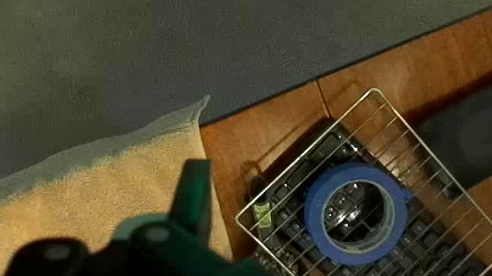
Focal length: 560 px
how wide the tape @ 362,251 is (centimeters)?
10.9
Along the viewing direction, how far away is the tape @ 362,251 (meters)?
0.599
